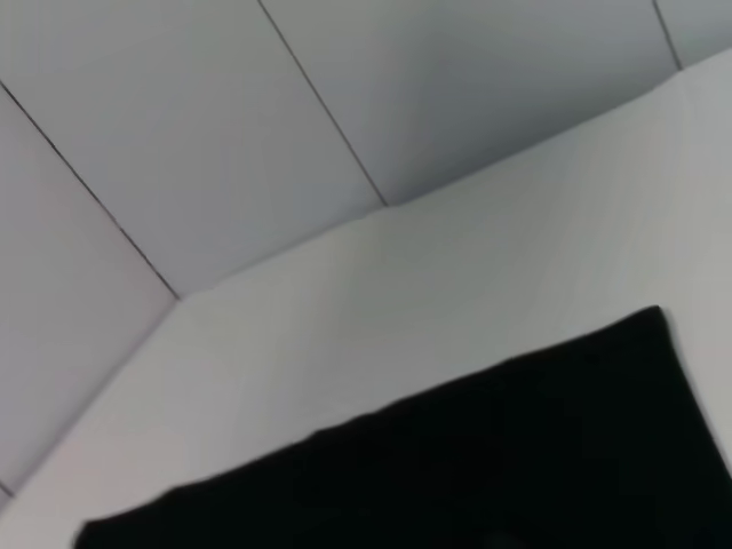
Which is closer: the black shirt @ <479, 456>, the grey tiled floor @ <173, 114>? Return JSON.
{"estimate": "black shirt"}
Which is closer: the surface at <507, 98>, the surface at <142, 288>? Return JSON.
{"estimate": "surface at <507, 98>"}
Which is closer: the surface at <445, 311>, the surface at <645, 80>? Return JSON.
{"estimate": "surface at <445, 311>"}
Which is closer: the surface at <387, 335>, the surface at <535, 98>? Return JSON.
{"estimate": "surface at <387, 335>"}
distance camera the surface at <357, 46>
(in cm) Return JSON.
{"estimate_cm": 84.7}
